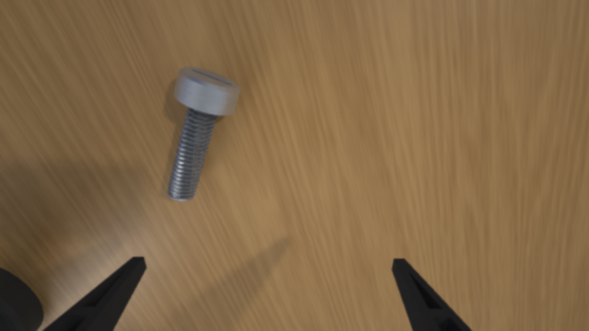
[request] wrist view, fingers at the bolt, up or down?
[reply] Up.
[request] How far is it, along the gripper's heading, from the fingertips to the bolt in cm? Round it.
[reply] ~5 cm.
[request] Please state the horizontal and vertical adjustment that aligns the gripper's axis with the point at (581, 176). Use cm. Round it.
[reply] 19 cm right; 0 cm up.
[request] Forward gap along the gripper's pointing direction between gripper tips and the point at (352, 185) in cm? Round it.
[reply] ~7 cm.
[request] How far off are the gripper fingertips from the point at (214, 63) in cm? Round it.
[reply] ~11 cm.
